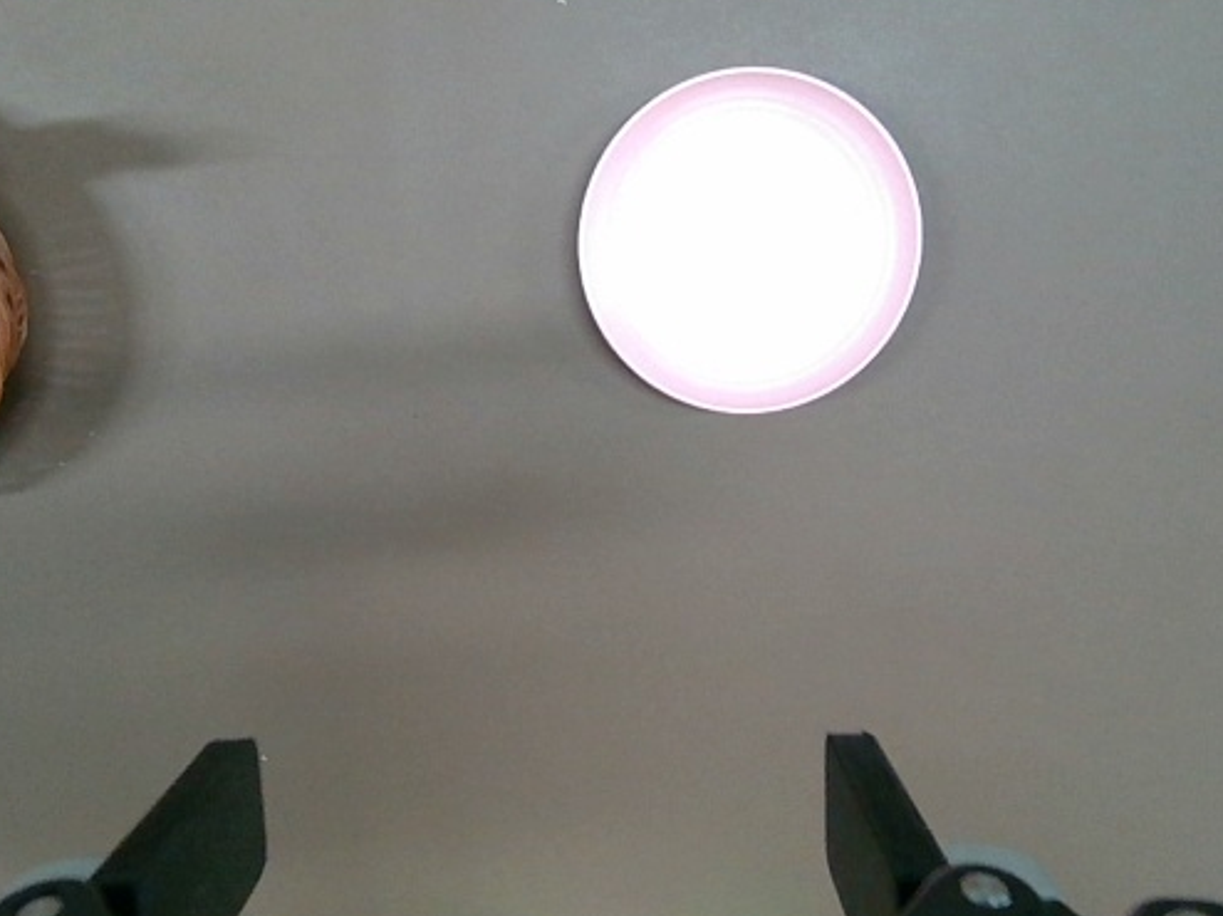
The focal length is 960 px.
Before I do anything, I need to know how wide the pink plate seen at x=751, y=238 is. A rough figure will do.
Side to side, the width of the pink plate seen at x=751, y=238 is about 20cm.
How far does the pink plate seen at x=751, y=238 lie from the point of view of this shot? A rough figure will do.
The camera is separated from the pink plate seen at x=751, y=238 by 56cm.
